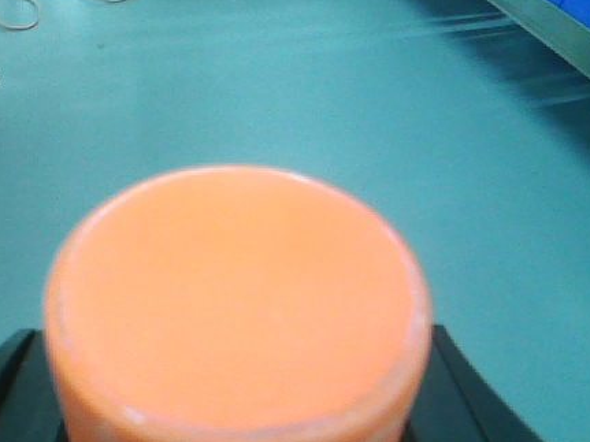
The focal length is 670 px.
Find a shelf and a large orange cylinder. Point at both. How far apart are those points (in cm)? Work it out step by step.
Shelf: pixel (523, 10), depth ~ 193.8 cm
Large orange cylinder: pixel (236, 318), depth ~ 8.6 cm
Gap in the image plane ~ 99.9 cm
Depth gap = 193.8 - 8.6 = 185.2 cm
Total distance = sqrt(gap in the image plane**2 + depth gap**2) = sqrt(99.9**2 + 185.2**2) = 210.4 cm
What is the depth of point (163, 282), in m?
0.089
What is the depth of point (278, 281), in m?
0.090
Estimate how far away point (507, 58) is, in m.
2.315
